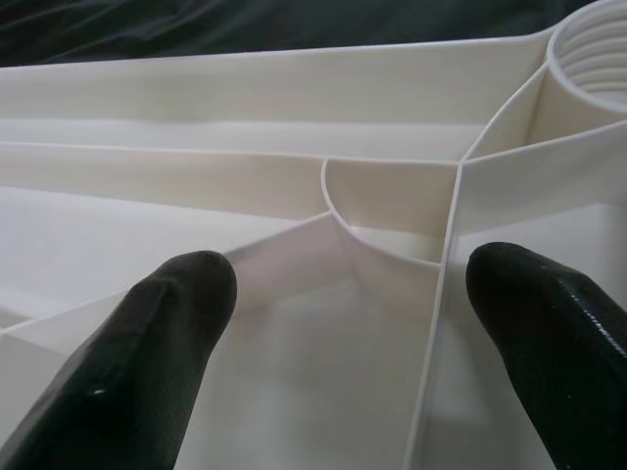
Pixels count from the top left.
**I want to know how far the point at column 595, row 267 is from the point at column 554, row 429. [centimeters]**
5.9 cm

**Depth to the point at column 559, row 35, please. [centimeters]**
11.1 cm

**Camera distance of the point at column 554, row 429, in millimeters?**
67 mm

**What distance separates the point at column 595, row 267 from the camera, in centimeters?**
10.8 cm

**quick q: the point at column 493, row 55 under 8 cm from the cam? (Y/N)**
N

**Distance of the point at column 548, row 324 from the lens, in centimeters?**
6.9 cm

